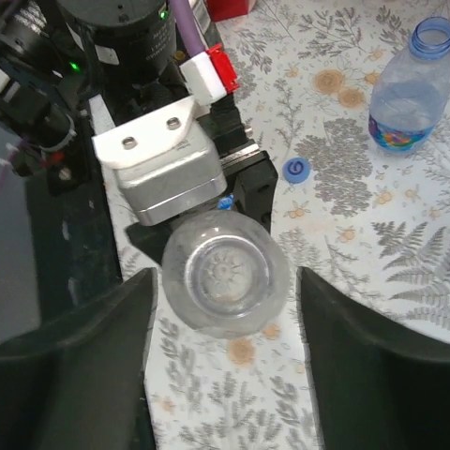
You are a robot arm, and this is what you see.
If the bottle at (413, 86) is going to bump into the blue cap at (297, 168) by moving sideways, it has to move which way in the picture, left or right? left
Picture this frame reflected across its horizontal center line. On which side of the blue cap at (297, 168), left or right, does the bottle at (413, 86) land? right
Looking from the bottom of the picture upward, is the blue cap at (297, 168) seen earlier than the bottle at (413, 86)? yes
